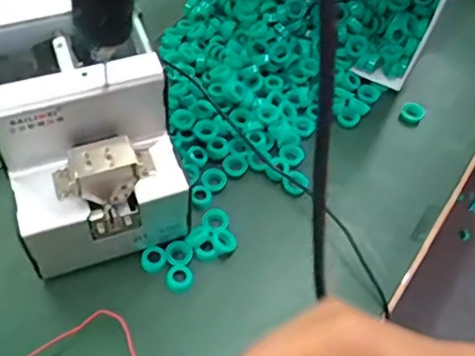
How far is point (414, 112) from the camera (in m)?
0.55
